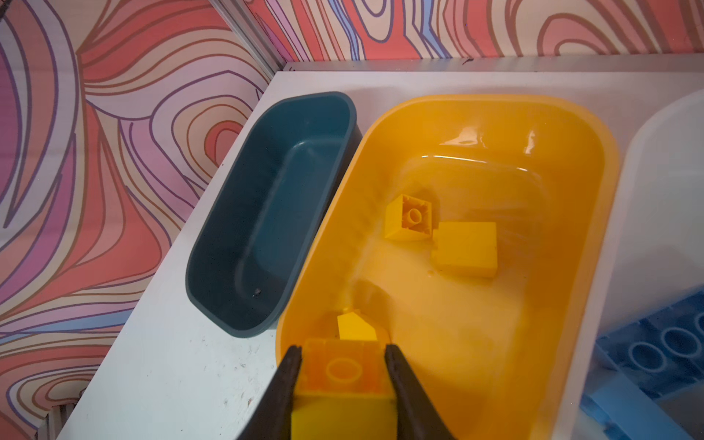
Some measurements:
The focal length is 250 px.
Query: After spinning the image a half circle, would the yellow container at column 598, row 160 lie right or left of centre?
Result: left
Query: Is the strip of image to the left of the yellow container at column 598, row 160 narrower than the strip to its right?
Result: no
